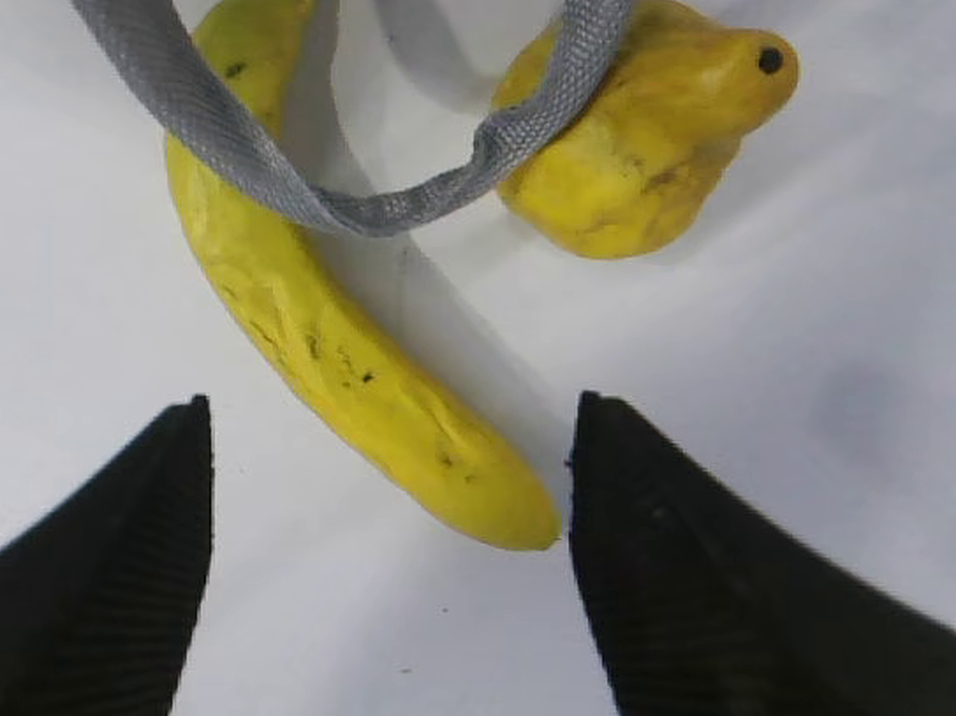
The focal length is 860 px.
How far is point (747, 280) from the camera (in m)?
0.277
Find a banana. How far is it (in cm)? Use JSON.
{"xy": [333, 324], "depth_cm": 23.7}
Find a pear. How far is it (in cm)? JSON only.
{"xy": [638, 139], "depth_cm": 21.9}
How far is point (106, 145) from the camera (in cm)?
27.6
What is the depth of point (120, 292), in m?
0.279
